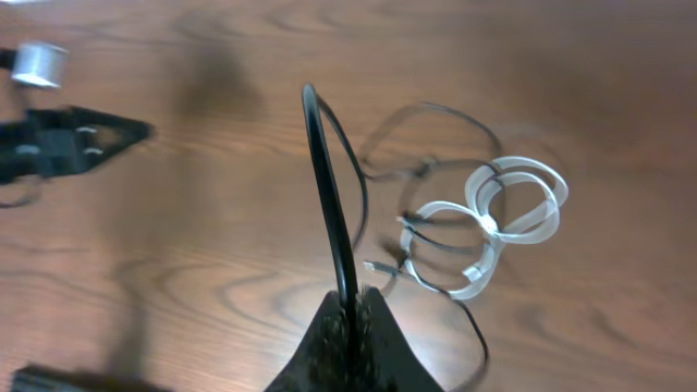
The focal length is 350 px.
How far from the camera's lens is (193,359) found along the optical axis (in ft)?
1.73

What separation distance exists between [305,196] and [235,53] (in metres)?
0.29

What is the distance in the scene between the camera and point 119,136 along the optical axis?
1.219ft

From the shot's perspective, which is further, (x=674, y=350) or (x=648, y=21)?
(x=648, y=21)

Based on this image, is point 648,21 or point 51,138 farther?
point 648,21

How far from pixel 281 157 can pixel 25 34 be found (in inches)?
27.57

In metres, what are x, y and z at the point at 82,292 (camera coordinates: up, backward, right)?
(-0.168, -0.601, -0.451)

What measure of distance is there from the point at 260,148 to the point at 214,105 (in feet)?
0.42

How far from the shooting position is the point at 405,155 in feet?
1.65

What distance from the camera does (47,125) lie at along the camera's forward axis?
326 millimetres

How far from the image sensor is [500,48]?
19.67 inches

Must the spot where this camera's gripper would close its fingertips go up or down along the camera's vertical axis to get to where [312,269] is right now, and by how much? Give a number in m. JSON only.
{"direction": "down", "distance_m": 0.073}

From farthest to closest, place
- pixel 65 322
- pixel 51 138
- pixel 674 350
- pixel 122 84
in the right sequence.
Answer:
pixel 122 84 > pixel 65 322 > pixel 674 350 > pixel 51 138

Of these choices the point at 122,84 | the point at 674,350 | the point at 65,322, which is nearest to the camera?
the point at 674,350

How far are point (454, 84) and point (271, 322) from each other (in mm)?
432

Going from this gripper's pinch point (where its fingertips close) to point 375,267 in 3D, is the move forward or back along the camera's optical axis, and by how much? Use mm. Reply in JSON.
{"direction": "forward", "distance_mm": 390}

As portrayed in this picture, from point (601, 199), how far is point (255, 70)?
54.2 centimetres

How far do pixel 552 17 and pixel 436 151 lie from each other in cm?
24.8

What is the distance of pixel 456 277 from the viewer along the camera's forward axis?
0.46m

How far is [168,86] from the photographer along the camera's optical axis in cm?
63.8

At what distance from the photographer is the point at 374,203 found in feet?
1.65

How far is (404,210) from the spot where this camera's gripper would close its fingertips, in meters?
0.40

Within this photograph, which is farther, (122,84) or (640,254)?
(122,84)

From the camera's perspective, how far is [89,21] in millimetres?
725

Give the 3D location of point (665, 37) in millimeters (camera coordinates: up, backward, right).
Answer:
(200, -448, 410)

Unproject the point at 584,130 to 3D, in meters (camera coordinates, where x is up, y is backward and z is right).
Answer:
(0.083, -0.452, 0.308)

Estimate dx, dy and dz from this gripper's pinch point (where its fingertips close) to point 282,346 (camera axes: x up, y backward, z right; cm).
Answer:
(-18.0, -40.2, -8.8)
